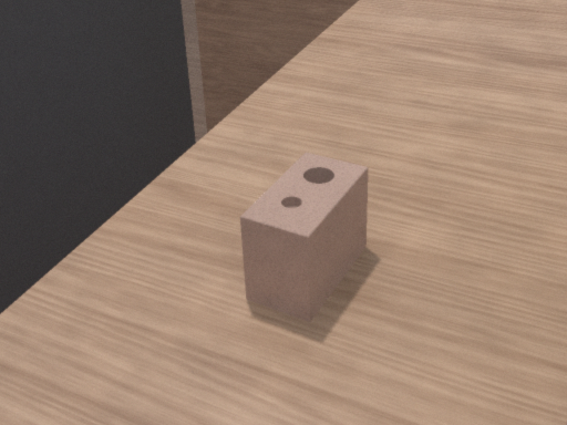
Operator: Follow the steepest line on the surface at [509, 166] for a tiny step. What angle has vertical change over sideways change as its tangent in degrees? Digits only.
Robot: 0
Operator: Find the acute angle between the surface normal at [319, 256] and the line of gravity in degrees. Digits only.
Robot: 90
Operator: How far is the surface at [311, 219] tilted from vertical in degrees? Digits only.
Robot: 90
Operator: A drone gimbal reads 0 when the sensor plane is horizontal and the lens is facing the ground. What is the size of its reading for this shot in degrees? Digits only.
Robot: 55
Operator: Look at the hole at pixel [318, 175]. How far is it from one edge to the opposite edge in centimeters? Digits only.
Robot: 2
